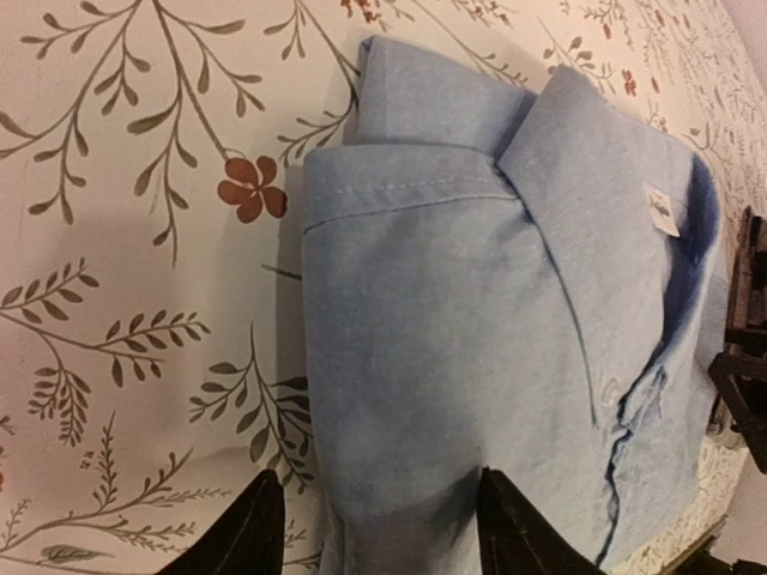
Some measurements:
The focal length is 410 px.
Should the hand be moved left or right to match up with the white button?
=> Right
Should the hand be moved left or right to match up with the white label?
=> Right
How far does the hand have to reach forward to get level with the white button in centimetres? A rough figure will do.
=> ~4 cm
